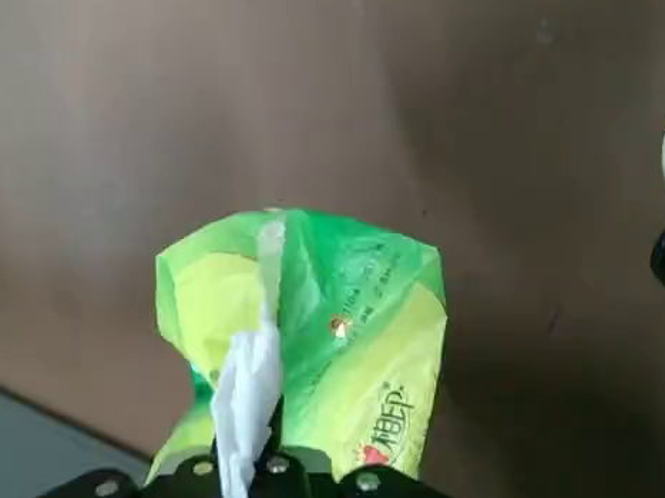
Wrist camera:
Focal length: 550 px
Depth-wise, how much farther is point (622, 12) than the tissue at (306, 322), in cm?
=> 12.0
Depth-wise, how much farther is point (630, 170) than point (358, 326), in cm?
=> 14.0
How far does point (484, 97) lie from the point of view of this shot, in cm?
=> 28.7
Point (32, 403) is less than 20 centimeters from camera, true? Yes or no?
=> no
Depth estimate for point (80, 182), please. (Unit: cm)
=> 32.5
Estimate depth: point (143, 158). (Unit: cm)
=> 31.6
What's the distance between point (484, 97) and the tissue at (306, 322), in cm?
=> 19.0
